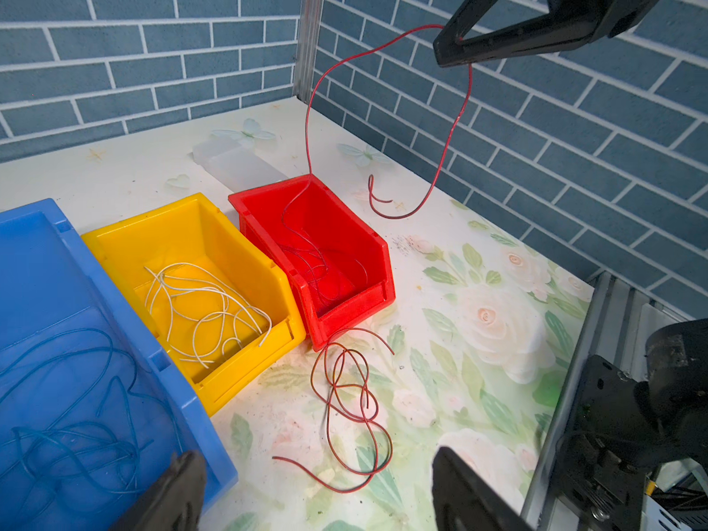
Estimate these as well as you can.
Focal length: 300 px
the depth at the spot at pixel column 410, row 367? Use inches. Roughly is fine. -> 13in
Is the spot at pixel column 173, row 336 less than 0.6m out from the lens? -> Yes
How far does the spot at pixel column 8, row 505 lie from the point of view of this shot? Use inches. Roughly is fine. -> 7in
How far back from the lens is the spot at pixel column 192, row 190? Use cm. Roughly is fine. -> 42cm
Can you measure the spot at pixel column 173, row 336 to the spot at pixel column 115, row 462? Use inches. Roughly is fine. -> 4in
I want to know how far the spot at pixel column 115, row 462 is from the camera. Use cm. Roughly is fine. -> 20cm
